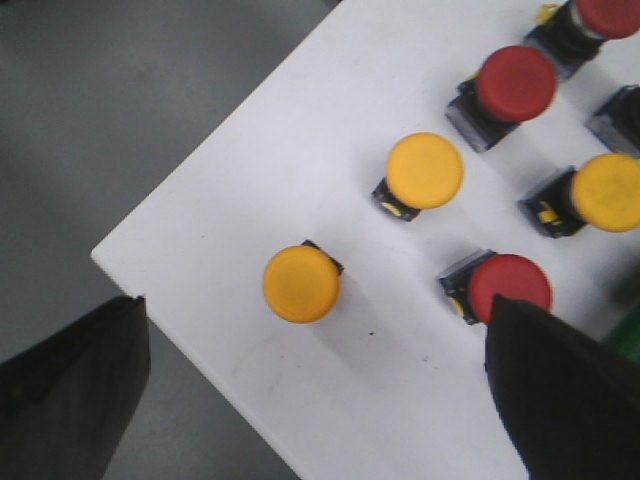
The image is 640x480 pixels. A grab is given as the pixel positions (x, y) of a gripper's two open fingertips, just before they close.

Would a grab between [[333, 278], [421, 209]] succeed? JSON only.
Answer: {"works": false, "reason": "finger_hits_object"}

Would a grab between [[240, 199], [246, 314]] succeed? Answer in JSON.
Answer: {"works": false, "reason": "slips"}

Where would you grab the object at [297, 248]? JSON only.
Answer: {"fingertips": [[273, 235], [338, 326]]}

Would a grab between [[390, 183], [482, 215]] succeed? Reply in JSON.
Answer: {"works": false, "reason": "finger_hits_object"}

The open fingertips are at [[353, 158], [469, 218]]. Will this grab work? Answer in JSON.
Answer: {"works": true}

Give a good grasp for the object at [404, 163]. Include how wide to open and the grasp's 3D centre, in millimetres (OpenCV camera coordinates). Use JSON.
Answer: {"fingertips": [[376, 140], [456, 217]], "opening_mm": 61, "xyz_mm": [53, -21, 270]}

